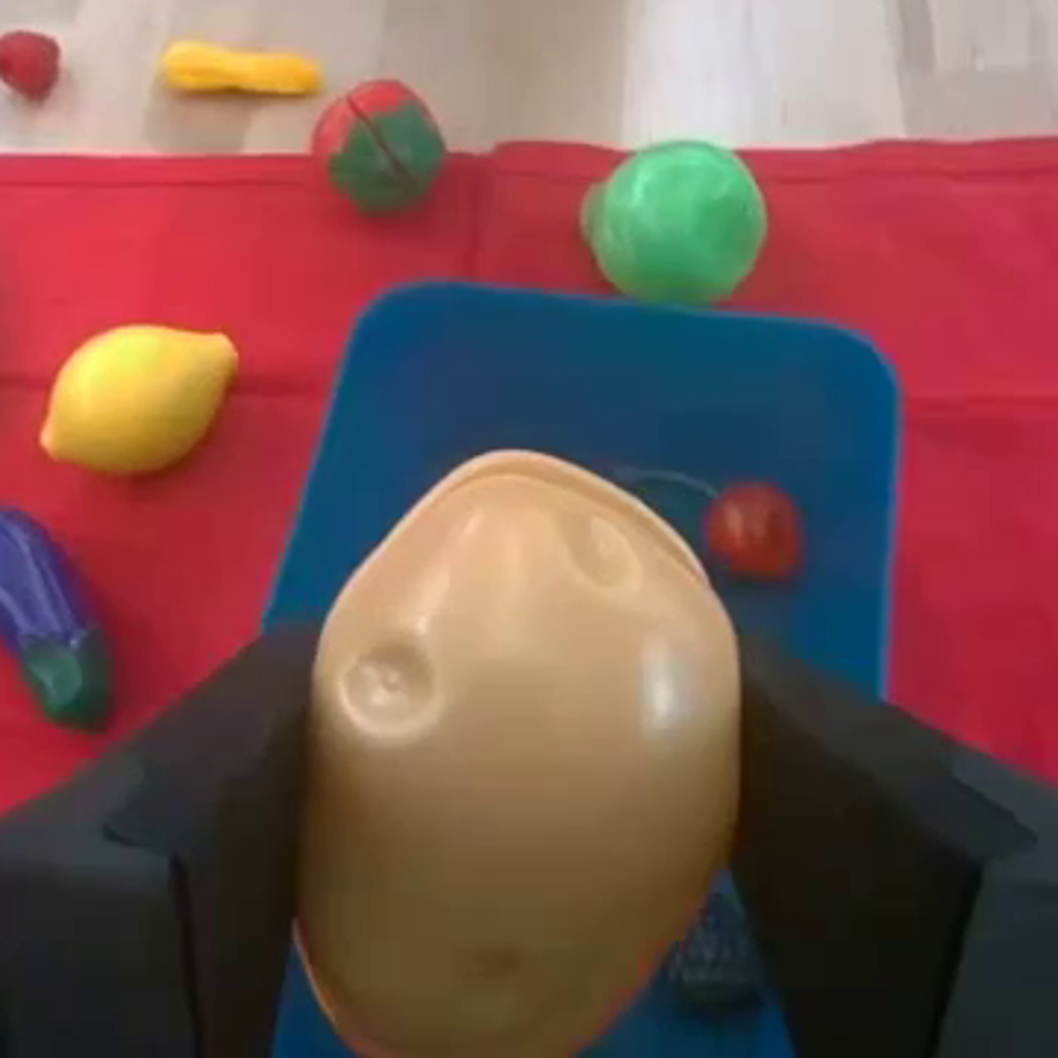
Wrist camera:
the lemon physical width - 4.7 cm
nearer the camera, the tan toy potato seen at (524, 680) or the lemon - the tan toy potato
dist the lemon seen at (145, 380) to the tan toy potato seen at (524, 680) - 22.2 cm
